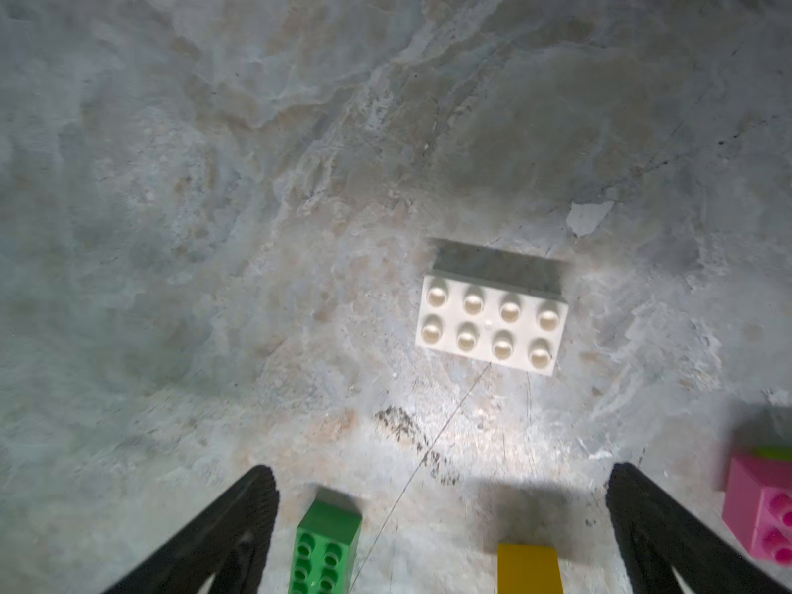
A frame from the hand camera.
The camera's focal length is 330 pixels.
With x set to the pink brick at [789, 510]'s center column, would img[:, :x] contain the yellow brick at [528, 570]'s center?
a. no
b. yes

b

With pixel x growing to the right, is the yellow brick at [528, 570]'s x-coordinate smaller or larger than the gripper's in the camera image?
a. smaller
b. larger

b

